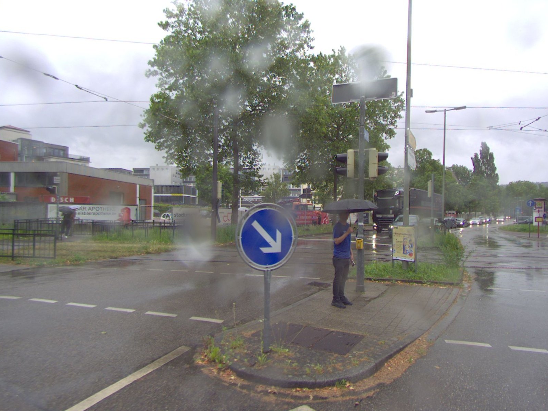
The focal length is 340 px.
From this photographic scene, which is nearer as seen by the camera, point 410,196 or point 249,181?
point 410,196

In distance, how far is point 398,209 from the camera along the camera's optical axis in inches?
350

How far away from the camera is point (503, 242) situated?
101 feet

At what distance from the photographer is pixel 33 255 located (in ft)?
34.4

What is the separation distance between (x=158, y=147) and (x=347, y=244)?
22351mm

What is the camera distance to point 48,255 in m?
10.3

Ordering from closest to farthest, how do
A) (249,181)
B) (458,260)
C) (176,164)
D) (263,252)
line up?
(263,252) → (458,260) → (249,181) → (176,164)

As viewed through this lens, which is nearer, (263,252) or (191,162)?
(263,252)

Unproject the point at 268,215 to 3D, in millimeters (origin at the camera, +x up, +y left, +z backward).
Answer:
(-104, 67, -3553)

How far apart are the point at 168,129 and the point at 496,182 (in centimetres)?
2895

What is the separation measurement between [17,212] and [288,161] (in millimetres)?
20542

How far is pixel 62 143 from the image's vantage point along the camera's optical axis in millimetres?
18207

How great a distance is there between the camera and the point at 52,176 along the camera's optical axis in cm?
1812

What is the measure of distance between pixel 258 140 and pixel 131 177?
17841 millimetres

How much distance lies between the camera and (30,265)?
977cm

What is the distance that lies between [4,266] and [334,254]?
912cm

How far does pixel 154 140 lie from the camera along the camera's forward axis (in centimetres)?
2560

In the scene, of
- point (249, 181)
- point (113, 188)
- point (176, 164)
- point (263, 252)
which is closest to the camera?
point (263, 252)

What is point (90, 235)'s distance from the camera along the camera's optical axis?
17295 mm

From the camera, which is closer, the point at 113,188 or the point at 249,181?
the point at 249,181

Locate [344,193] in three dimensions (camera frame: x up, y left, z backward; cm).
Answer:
(165, -977, -4742)

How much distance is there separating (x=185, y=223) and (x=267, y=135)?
8.19m

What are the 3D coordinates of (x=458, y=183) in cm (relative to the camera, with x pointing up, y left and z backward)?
(332, -2885, -5338)
